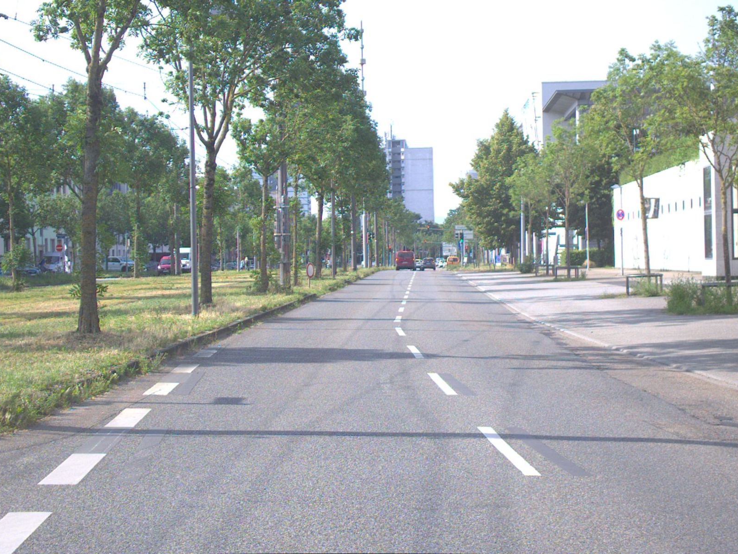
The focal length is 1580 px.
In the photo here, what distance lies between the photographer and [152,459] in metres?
12.1

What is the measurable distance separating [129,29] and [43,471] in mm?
12777

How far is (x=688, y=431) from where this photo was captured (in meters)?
14.5

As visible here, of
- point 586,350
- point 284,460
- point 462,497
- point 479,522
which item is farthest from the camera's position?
point 586,350

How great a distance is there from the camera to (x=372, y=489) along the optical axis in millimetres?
10560

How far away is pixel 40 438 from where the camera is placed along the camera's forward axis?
13.2 m

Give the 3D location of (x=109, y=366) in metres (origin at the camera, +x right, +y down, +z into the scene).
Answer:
(-3.15, 1.08, 19.08)

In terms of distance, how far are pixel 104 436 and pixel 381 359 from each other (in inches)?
408

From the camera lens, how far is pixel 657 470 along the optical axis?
11652 mm

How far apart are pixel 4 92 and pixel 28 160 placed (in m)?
13.5

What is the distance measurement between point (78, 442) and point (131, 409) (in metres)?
2.63

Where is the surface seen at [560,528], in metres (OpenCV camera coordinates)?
(1.09, 1.43, 9.05)

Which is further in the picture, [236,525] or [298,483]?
[298,483]

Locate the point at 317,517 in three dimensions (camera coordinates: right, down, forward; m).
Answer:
(-0.31, 1.42, 9.39)

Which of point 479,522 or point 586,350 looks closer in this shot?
point 479,522

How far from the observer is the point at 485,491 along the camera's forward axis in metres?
10.5

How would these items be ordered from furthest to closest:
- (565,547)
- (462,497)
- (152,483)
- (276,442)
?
(276,442), (152,483), (462,497), (565,547)

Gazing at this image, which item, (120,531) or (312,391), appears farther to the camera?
(312,391)

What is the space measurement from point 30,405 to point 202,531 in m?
4.77

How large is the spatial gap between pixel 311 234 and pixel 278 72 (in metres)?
27.7

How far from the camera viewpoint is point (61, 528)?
9.02 meters

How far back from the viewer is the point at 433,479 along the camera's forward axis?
36.3 feet

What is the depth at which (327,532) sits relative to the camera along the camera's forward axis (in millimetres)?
8859
